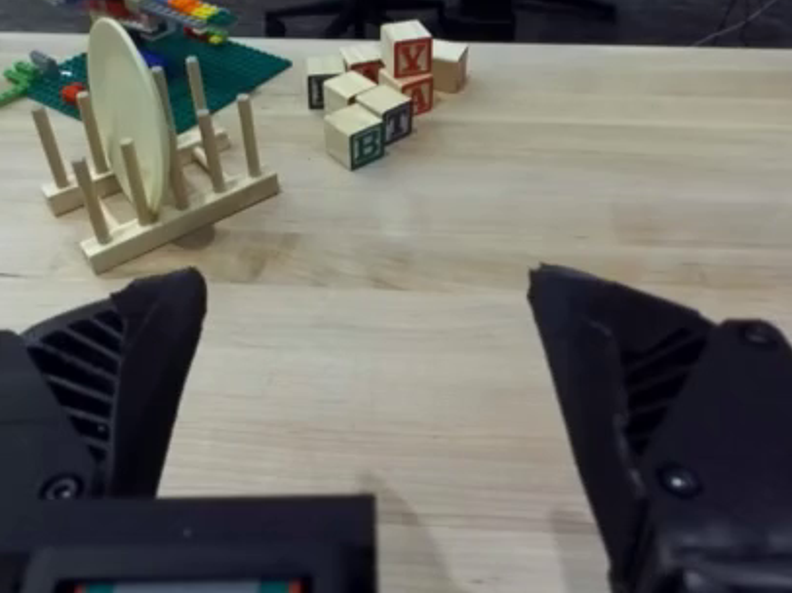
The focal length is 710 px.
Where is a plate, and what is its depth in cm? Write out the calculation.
Location: (127, 104)
Edges: (103, 18), (157, 209)
Size in the image = √((157 - 103)² + (209 - 18)²) = 198 px
Real size ≈ 11.0 cm
Distance from the camera = focal length · real size / size in the image = 710 · 11.0 / 198 = 39.4 cm
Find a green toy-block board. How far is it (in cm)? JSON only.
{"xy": [235, 65], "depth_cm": 60.1}
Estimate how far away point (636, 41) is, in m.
2.606
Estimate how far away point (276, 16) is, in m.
2.605
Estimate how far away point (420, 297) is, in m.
0.397
